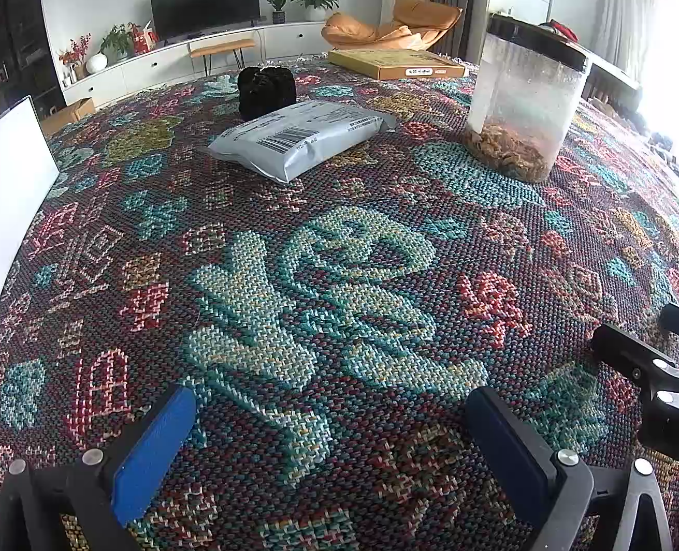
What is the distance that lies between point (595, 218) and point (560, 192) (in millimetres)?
38

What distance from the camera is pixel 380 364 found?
11.7 cm

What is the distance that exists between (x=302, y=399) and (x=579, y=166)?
341 mm

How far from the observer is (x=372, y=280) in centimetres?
14.4

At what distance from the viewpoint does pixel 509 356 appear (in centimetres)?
12.0

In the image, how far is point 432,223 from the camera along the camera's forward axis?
6.79 inches

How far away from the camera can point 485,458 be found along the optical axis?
0.09 meters

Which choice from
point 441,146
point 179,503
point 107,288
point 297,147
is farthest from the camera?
point 441,146

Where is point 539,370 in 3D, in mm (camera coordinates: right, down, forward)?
(88, 40, 115)

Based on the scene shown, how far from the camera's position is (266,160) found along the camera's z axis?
168mm

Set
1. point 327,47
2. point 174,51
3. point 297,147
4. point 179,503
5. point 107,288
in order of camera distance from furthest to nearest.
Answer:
point 327,47, point 174,51, point 297,147, point 107,288, point 179,503

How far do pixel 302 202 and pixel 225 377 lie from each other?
109 mm

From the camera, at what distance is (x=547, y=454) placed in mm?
62

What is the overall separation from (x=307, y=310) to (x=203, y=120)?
245 mm

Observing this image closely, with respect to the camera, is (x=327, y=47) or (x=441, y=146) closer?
(x=441, y=146)

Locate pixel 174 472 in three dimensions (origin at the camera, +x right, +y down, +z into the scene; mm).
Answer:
(-58, 68, 85)

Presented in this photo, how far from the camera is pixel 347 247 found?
0.16 meters

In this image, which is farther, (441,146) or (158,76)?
(158,76)

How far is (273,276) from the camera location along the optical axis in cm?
14.3

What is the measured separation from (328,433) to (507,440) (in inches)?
2.32

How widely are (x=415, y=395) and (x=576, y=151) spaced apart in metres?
0.36

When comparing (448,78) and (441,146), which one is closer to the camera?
(441,146)

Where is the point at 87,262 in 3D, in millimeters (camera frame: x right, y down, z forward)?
(-149, -11, 146)
